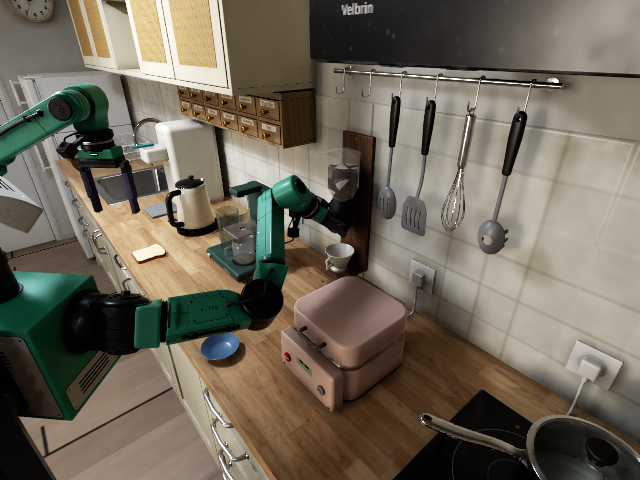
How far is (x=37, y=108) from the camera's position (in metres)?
0.655

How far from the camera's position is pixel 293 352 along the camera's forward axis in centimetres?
88.3

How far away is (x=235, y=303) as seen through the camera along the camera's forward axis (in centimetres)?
71.2

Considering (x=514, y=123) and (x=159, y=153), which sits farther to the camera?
(x=159, y=153)

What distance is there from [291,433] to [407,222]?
628 mm

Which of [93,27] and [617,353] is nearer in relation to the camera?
[617,353]

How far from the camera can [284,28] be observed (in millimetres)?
1042

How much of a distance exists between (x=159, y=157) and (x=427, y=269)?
4.321 feet

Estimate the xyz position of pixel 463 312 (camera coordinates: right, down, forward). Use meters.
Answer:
(0.396, 0.200, 1.008)

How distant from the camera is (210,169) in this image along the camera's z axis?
1835 mm

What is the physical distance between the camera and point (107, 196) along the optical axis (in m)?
2.012

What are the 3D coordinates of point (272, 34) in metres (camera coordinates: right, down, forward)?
(-0.133, -0.577, 1.026)

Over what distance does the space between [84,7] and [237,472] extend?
7.632 ft

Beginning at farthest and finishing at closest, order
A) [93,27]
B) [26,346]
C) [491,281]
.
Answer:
[93,27]
[491,281]
[26,346]

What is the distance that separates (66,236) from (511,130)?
156.91 inches

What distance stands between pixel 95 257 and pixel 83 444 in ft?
6.272

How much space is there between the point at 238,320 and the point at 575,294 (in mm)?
699

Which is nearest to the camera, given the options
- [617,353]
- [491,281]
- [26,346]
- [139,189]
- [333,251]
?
[26,346]

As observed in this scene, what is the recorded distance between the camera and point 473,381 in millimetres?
903

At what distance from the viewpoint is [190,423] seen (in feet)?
5.917

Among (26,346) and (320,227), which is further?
(320,227)

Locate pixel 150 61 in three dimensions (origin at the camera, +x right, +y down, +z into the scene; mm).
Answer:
(-656, -691, 1415)

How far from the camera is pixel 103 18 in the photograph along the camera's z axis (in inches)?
67.88
